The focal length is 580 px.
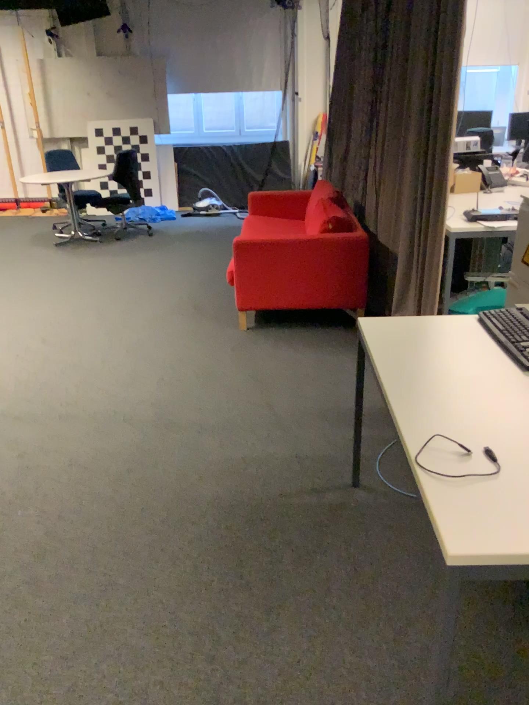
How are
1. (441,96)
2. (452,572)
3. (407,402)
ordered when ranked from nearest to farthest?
(452,572)
(407,402)
(441,96)

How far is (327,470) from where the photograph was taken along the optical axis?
8.11 feet

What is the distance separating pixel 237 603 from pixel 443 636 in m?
0.89

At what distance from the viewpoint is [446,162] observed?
2955 mm

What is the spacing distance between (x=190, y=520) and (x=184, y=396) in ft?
3.31

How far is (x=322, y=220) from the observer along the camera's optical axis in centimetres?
424

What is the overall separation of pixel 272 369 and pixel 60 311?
195cm

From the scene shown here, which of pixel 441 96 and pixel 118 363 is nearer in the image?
pixel 441 96

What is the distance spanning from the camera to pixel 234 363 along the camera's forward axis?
3502 mm

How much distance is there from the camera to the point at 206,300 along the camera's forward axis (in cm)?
466

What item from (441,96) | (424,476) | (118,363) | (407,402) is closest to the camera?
(424,476)

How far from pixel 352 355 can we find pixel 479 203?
4.48ft

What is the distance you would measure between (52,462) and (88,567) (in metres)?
0.72

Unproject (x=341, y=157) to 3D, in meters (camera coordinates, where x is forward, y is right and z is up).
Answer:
(4.14, 0.56, 1.33)

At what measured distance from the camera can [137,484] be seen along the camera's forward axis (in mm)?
2424

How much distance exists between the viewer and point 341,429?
2.79m

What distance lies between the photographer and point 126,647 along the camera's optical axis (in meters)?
1.70

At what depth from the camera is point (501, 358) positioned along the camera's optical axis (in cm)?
176

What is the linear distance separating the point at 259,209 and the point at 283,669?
3.73 metres

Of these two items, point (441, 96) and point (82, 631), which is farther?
point (441, 96)

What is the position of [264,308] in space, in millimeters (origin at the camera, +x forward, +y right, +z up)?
(3988, 8, 248)

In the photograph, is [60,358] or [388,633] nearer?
[388,633]

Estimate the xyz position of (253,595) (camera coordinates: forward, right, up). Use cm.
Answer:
(187, -3, -80)
